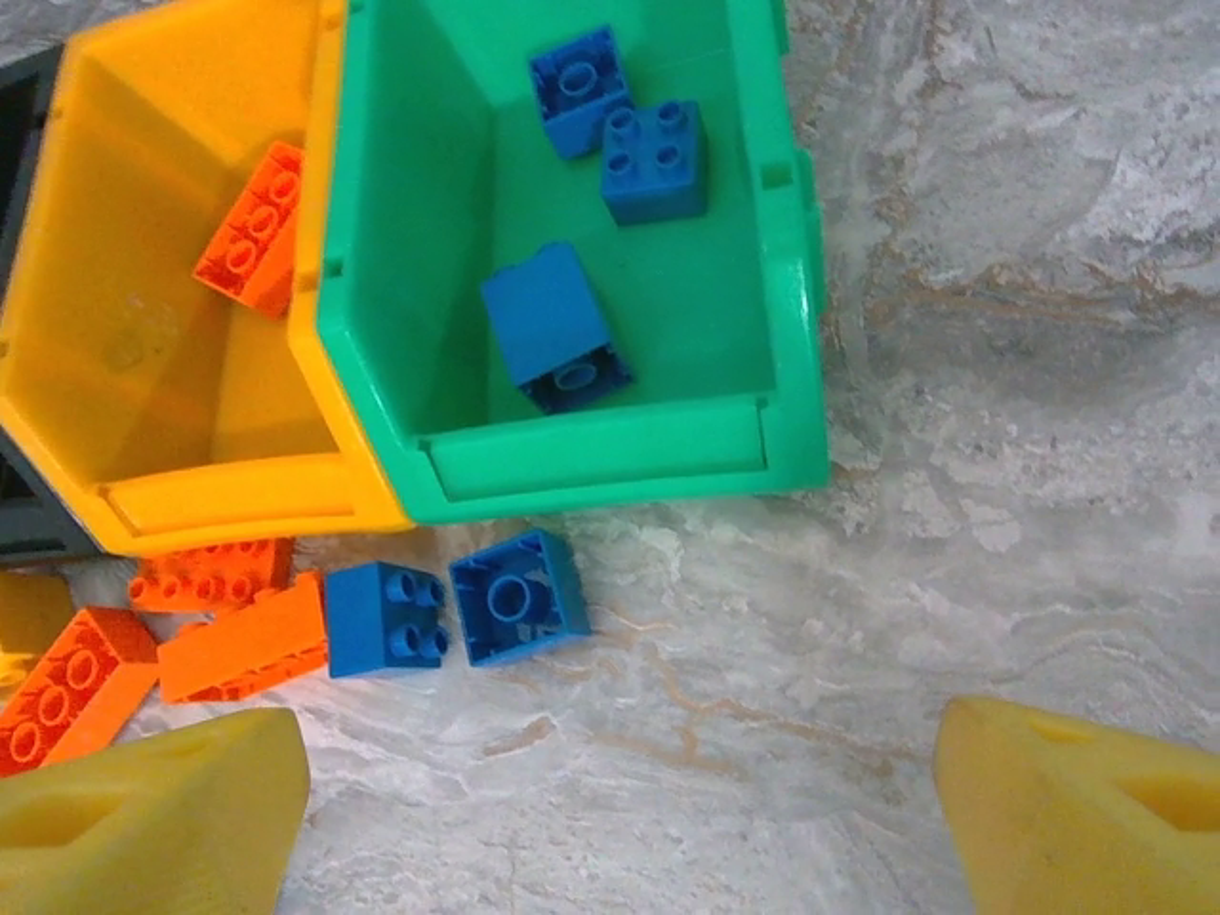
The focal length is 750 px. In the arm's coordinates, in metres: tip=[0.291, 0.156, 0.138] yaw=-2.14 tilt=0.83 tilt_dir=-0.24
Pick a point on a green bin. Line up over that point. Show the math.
Green bin: pixel (610, 458)
Where the gripper would land: (773, 721)
Offset right in the picture ≈ -0.030 m
Offset up in the picture ≈ 0.067 m
Picture right, in the arm's axes = (cos(yaw), sin(yaw)) = (cos(-2.14), sin(-2.14)) = (-0.539, -0.842)
Picture up, in the arm's axes = (-sin(yaw), cos(yaw)) = (0.842, -0.539)
Move = offset right × picture right + offset up × picture up = -0.030 × (-0.539, -0.842) + 0.067 × (0.842, -0.539) = (0.073, -0.011) m
Goal = tip + move = (0.291, 0.156) + (0.073, -0.011) = (0.364, 0.145) m
Distance to move = √(0.073² + (-0.011)²) = 0.074 m
Lined up already (within 0.02 m)? 0.074 ≥ 0.02, so no
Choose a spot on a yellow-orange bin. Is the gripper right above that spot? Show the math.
Yellow-orange bin: pixel (134, 325)
Where the gripper would land: (773, 721)
Offset right in the picture ≈ -0.206 m
Offset up in the picture ≈ 0.138 m
Picture right, in the arm's axes = (cos(yaw), sin(yaw)) = (cos(-2.14), sin(-2.14)) = (-0.539, -0.842)
Picture up, in the arm's axes = (-sin(yaw), cos(yaw)) = (0.842, -0.539)
Move = offset right × picture right + offset up × picture up = -0.206 × (-0.539, -0.842) + 0.138 × (0.842, -0.539) = (0.227, 0.099) m
Goal = tip + move = (0.291, 0.156) + (0.227, 0.099) = (0.518, 0.255) m
Distance to move = √(0.227² + 0.099²) = 0.248 m
Lined up (within 0.02 m)? 0.248 ≥ 0.02, so no
